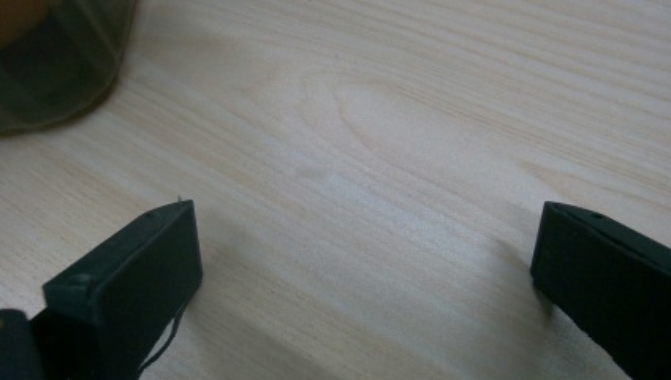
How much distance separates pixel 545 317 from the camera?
0.305 ft

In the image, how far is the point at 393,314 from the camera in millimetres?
94

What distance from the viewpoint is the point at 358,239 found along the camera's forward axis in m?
0.10

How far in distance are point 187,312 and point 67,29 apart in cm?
10.9

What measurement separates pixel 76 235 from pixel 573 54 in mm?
191

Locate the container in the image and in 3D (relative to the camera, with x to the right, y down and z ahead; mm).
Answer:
(60, 67), at (-97, -44, 122)

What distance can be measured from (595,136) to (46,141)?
193 mm

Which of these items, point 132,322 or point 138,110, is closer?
point 132,322

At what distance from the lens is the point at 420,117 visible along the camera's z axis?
0.405 feet

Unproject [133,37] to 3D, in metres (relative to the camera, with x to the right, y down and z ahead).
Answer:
(-0.084, -0.065, 0.143)

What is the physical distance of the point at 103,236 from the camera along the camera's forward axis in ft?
0.34

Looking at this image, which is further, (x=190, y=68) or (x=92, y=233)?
(x=190, y=68)

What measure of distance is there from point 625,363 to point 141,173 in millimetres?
135

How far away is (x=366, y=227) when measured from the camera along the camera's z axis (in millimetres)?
105

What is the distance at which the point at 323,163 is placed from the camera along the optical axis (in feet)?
0.38

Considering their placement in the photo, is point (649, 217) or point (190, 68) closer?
point (649, 217)

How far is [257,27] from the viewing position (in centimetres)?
14.5

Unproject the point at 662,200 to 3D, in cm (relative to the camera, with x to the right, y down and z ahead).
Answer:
(10.4, 0.3, 10.8)
